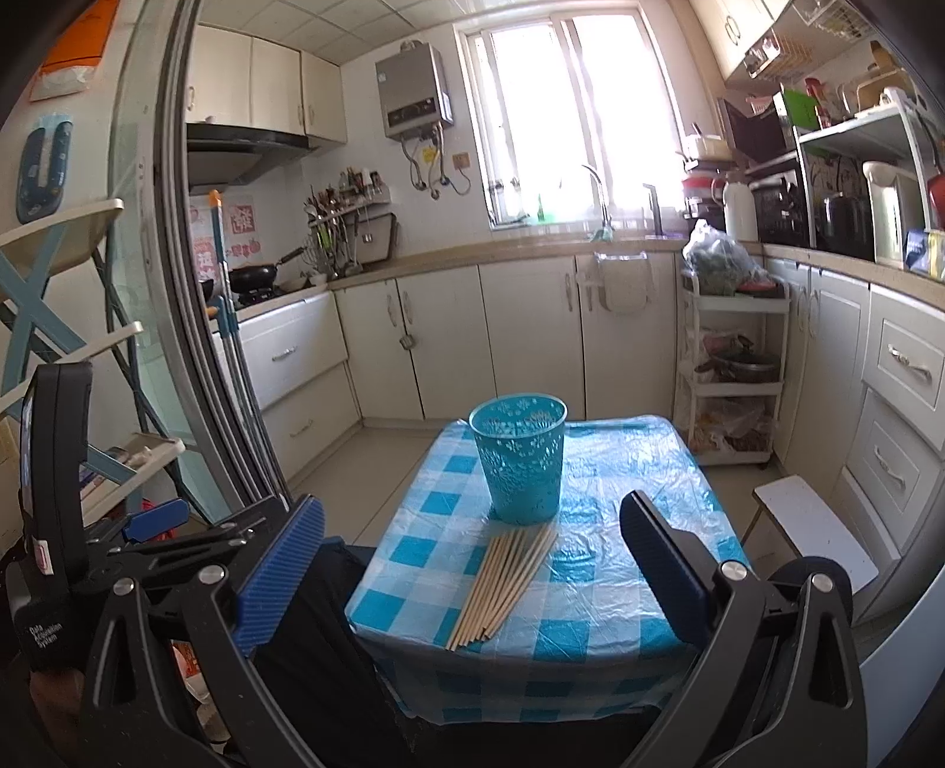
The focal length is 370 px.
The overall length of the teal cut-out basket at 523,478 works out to 194 mm.
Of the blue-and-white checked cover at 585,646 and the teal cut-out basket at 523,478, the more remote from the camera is the teal cut-out basket.
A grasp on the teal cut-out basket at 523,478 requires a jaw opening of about 109 mm.
